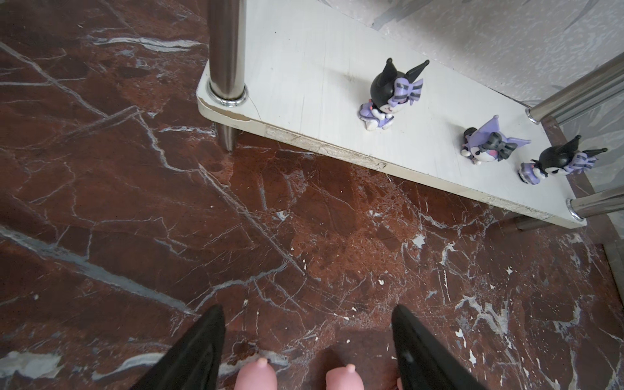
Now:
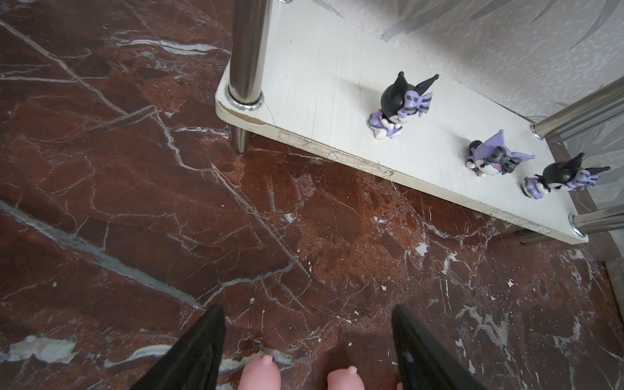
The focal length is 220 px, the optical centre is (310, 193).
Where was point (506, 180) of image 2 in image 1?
[502, 166]
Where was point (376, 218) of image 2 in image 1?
[372, 212]
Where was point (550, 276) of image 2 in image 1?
[549, 262]
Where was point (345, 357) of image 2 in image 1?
[343, 354]
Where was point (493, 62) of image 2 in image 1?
[487, 47]
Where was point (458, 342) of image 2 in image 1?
[458, 333]
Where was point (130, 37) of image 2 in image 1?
[107, 35]
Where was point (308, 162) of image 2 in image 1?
[300, 157]
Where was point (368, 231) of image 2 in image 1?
[363, 226]
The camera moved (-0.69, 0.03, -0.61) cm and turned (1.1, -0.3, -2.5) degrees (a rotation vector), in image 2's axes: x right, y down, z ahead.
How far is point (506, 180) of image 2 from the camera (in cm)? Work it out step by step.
In image 1: (502, 166)
Lens distortion: small
Corrected for the turn = (502, 166) rotated by (-1.1, 0.3, 2.5) degrees = (505, 179)
Parallax in x = 505 − 506 = -1 px, too small to triangulate
Depth by eye ≈ 28.2 cm
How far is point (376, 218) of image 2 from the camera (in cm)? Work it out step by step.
In image 1: (372, 212)
Lens distortion: small
Corrected for the turn = (372, 212) rotated by (-1.1, 0.3, 2.5) degrees = (372, 219)
Parallax in x = 372 − 376 = -4 px, too small to triangulate
Depth by eye ≈ 26.7 cm
